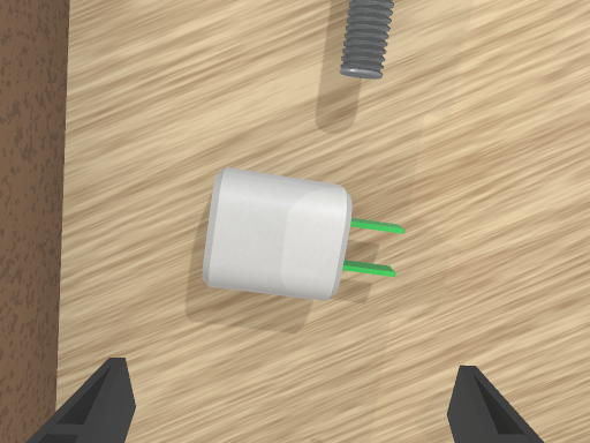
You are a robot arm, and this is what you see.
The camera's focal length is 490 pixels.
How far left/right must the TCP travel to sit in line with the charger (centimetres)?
Left by 0.3 centimeters
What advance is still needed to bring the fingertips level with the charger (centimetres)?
3.9 centimeters
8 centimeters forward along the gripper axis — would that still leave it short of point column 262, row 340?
No
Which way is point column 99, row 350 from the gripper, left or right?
Left
